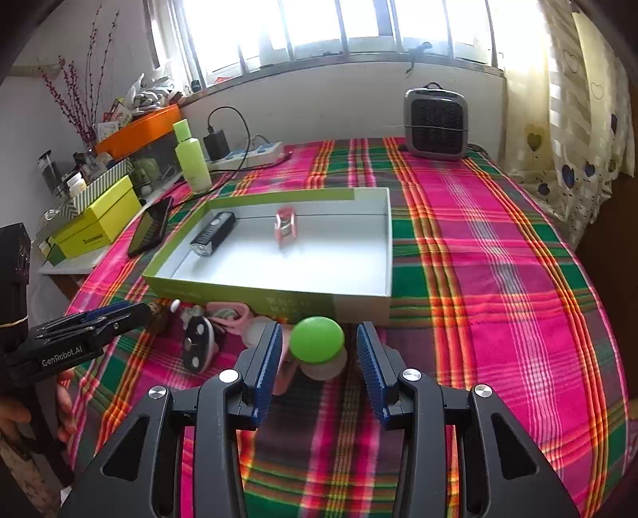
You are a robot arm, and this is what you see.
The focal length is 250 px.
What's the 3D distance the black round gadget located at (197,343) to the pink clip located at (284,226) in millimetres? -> 154
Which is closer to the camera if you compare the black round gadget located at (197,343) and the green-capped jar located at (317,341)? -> green-capped jar
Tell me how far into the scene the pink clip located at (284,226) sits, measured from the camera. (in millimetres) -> 265
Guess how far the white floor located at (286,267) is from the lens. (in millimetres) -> 235
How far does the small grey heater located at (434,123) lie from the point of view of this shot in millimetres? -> 331
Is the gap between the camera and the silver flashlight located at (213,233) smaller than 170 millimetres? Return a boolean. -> False
